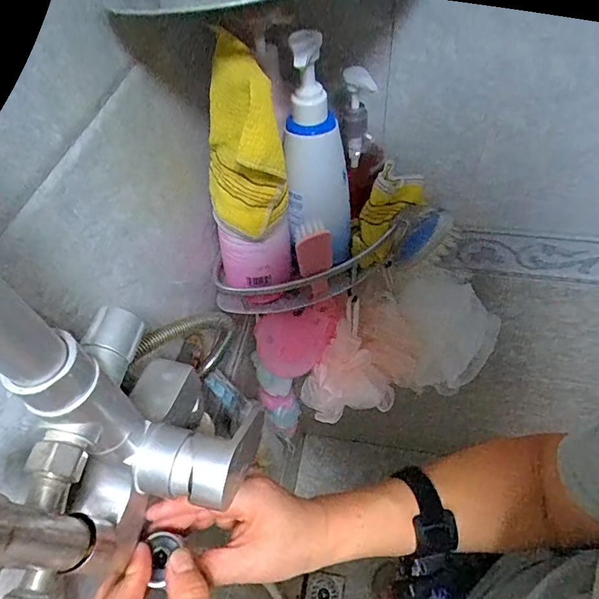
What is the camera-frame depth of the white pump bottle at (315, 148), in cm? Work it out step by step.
Edges: (315, 30), (333, 265)
True size across the view ≈ 20.7 cm
Size in pixels = √((333 − 315)² + (265 − 30)²) = 236 px
Focal length ≈ 430 px
Depth = focal length × true size / size in pixels = 430 × 20.7 / 236 = 37.7 cm
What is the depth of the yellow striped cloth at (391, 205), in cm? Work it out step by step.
Edges: (409, 175), (361, 267)
True size across the view ≈ 11.0 cm
Size in pixels = √((409 − 361)² + (267 − 175)²) = 104 px
Depth = focal length × true size / size in pixels = 430 × 11.0 / 104 = 45.5 cm
